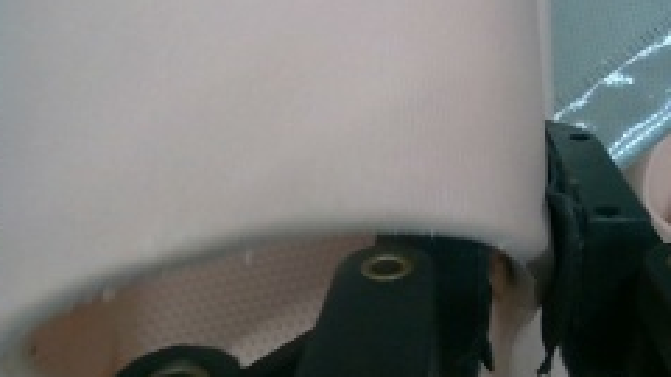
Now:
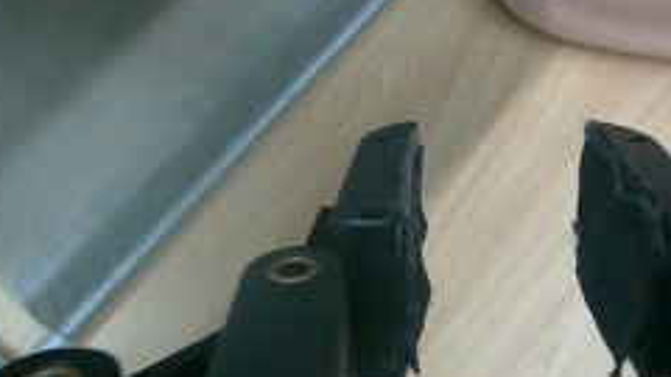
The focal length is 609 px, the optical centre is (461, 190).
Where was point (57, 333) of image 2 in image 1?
out of view
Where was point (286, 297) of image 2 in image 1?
on the gripper
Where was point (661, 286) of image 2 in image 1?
on the gripper
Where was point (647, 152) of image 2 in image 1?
on the gripper
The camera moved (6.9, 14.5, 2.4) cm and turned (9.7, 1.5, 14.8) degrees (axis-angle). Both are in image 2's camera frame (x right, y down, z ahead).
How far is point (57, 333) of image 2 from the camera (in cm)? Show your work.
Same point in image 1: out of view, so can't triangulate
Estimated depth ≈ 27.6 cm
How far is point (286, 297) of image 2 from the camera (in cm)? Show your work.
Same point in image 1: it moves with the camera, so can't triangulate
Estimated depth ≈ 7.3 cm
